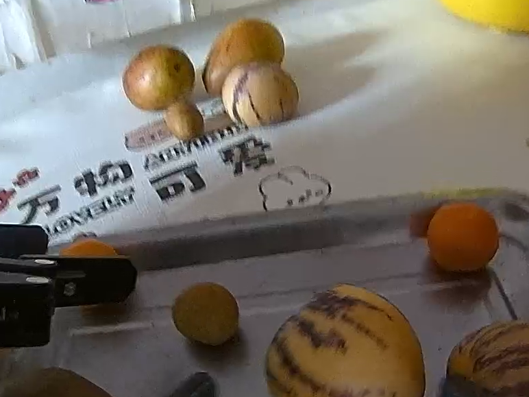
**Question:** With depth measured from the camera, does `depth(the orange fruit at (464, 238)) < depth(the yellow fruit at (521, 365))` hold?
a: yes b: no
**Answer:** b

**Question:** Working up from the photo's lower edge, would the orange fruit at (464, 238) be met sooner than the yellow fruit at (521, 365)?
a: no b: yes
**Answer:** a

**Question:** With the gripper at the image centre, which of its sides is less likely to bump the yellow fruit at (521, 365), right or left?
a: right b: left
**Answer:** b

